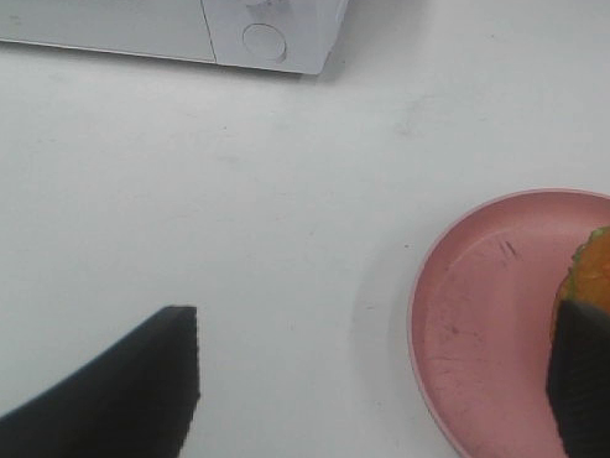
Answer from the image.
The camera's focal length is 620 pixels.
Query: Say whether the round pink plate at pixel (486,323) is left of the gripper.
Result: no
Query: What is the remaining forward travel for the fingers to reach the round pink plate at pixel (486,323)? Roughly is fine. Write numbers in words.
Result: twenty-three centimetres
